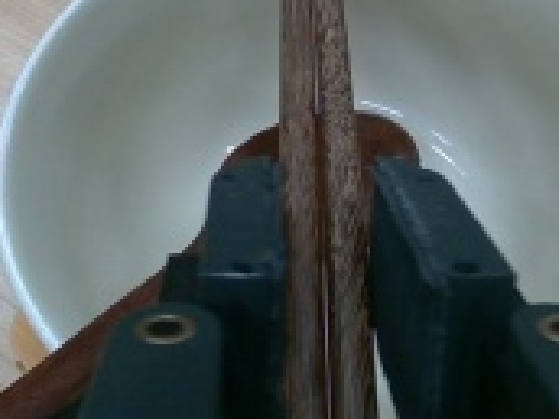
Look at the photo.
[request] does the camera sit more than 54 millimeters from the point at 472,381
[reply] Yes.
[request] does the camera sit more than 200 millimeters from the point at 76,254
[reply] No.
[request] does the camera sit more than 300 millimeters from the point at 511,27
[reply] No.
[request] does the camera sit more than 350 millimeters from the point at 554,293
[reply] No.
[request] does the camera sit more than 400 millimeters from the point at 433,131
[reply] No.
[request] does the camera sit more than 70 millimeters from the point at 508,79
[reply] Yes.
